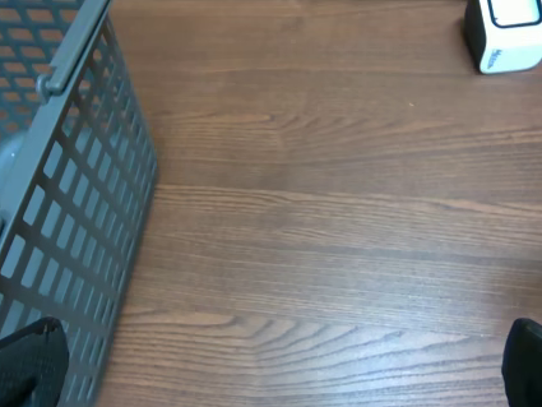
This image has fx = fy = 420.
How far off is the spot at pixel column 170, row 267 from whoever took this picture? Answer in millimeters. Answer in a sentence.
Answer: The spot at pixel column 170, row 267 sits 500 millimeters from the camera.
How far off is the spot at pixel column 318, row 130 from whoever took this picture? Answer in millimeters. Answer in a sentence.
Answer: The spot at pixel column 318, row 130 sits 571 millimeters from the camera.
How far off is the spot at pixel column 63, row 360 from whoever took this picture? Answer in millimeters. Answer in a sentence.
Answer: The spot at pixel column 63, row 360 sits 95 millimeters from the camera.
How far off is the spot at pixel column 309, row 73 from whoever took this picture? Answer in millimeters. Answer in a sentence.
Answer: The spot at pixel column 309, row 73 sits 619 millimeters from the camera.
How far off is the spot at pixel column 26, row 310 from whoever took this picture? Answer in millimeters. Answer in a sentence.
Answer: The spot at pixel column 26, row 310 sits 277 millimeters from the camera.
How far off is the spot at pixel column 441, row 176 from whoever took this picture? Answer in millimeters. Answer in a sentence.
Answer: The spot at pixel column 441, row 176 sits 525 millimeters from the camera.
